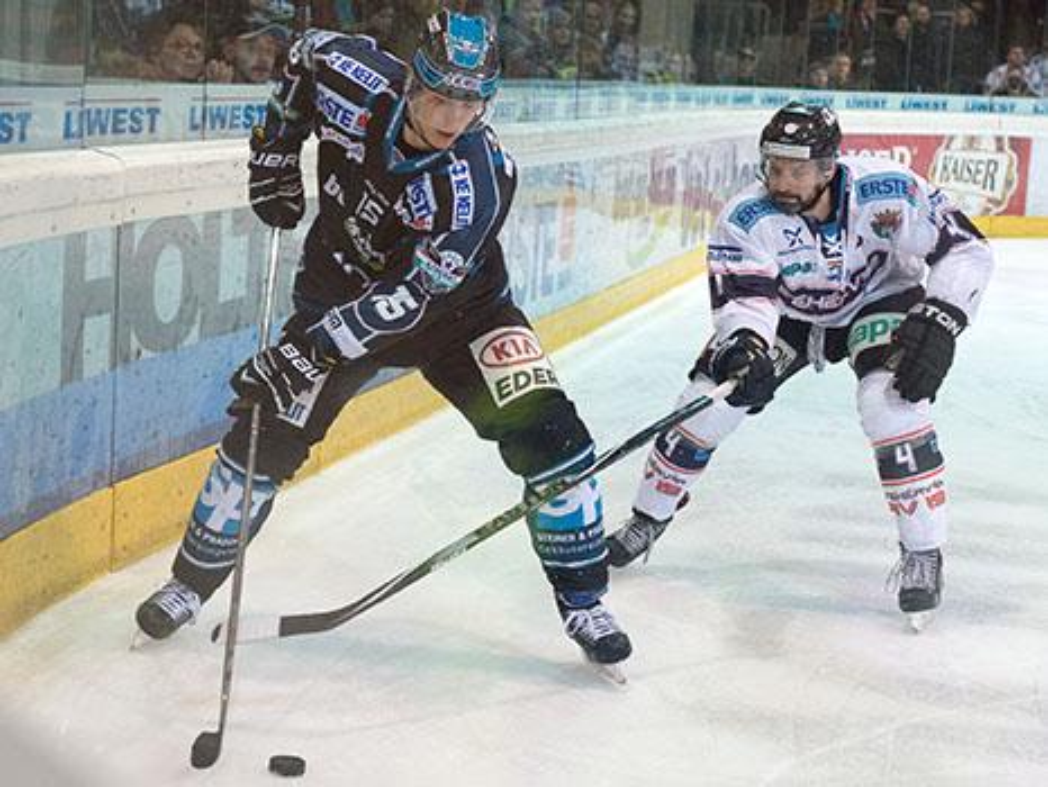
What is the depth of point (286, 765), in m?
2.564
